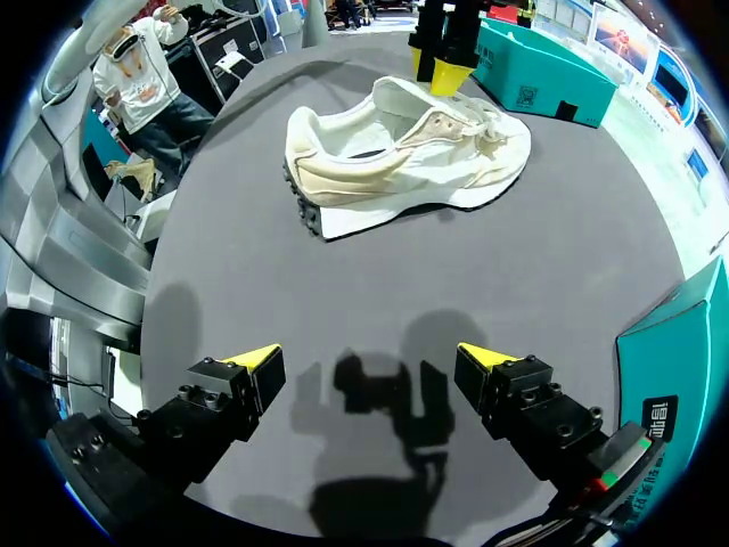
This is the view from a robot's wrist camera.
Question: How far from the camera would you say the point at (522, 374) is?
Answer: Roughly 6.1 cm.

Question: I'd like the distance from the camera to the point at (471, 164).
Answer: Its depth is about 20.1 cm.

Question: How far into the scene is the point at (181, 253), counting from the camera?
Answer: Looks like 26.6 cm.

Question: What is the distance between the camera and the point at (539, 295)?
Answer: Looks like 19.5 cm.

Question: Give me the direct distance from the point at (374, 111) to the point at (243, 139).
Answer: They're about 29.0 cm apart.

Question: Depth reading at the point at (526, 181)?
Answer: Roughly 25.1 cm.

